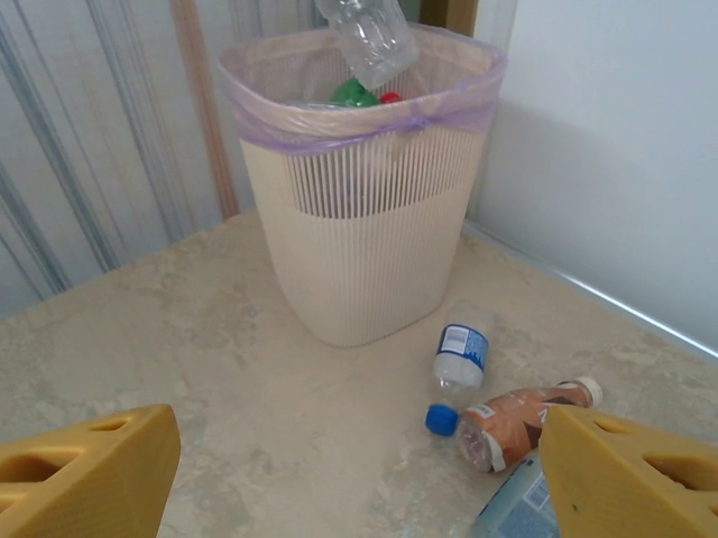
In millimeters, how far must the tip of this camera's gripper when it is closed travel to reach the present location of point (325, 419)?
395

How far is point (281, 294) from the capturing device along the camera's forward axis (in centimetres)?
61.2

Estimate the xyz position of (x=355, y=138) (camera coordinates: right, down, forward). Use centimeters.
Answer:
(-0.1, -10.2, 35.1)

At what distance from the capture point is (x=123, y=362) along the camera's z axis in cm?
52.7

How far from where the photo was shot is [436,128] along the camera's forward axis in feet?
1.173

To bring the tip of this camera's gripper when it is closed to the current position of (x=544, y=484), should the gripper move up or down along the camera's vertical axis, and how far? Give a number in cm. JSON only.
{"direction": "down", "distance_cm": 14.5}

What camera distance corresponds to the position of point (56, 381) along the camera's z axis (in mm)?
507

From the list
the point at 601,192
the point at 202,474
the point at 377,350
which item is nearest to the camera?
the point at 202,474

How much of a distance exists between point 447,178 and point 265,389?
30.1cm

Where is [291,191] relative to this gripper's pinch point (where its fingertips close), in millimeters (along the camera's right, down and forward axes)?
(-59, -101, 300)

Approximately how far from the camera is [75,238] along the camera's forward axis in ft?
2.186

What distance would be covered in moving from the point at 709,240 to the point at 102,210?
2.760 feet

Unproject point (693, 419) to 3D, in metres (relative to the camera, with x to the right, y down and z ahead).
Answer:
(0.356, 0.162, 0.462)

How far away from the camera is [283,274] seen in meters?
0.521

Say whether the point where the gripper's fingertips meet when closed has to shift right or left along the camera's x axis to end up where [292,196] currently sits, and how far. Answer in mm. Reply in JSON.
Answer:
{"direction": "left", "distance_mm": 58}

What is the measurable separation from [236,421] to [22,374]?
0.891 feet

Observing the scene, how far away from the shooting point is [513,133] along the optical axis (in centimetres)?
69.1

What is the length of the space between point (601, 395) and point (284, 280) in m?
0.383

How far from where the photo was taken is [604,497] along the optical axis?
7.1 cm

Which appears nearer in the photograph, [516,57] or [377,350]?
[377,350]

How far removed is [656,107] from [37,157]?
79.0cm

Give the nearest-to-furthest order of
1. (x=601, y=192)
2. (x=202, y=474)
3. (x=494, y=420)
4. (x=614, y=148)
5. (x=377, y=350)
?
(x=494, y=420) → (x=202, y=474) → (x=377, y=350) → (x=614, y=148) → (x=601, y=192)

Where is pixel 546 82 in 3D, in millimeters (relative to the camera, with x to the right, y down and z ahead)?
(267, -258, 616)

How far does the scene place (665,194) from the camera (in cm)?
56.2

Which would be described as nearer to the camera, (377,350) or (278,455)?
(278,455)

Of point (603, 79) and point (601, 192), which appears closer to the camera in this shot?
point (603, 79)

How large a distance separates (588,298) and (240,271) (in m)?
0.490
